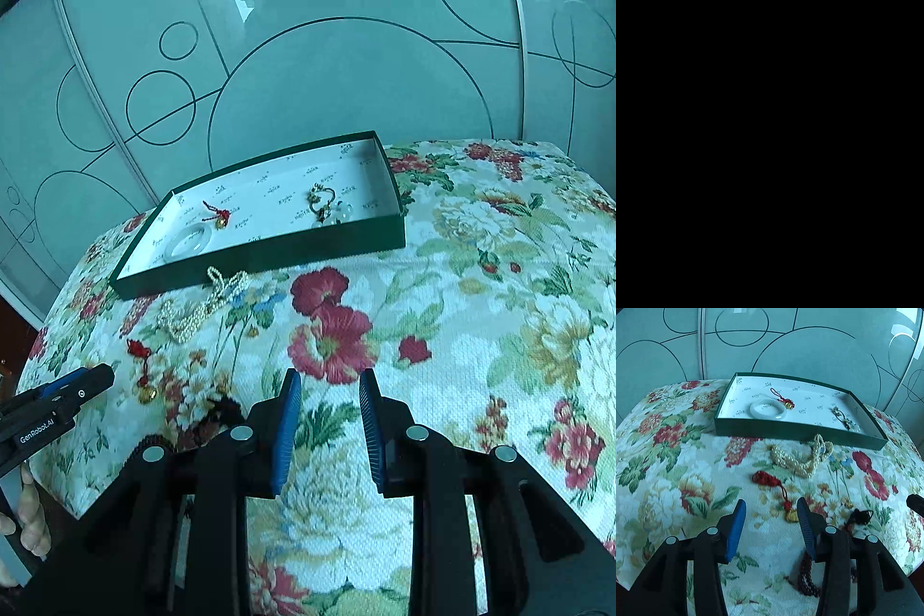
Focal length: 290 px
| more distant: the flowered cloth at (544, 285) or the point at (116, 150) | The point at (116, 150) |
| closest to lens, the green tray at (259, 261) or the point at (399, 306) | The point at (399, 306) |
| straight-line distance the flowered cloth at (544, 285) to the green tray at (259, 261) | 23.7 centimeters |
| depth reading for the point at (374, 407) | 9.1 centimeters |
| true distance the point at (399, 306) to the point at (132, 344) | 24.4 centimeters |
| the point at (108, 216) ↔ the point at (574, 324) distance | 82.6 centimeters |
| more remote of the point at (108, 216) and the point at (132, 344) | The point at (108, 216) |
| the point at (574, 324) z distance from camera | 14.1 centimeters |
